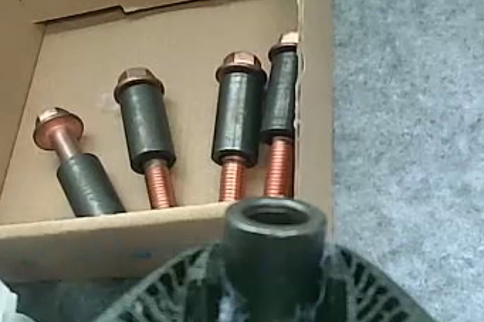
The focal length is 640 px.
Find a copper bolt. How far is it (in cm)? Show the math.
Location: (58, 126)
Edge pixels: (55, 151), (61, 107)
Size in the image = sqrt((61 - 55)^2 + (151 - 107)^2) = 44 px
Actual size: about 1.8 cm
Distance from the camera = focal length * actual size / size in the image = 640 * 1.8 / 44 = 26.2 cm
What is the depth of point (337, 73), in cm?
26.2
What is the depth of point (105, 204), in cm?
24.3
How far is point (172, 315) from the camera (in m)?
0.100
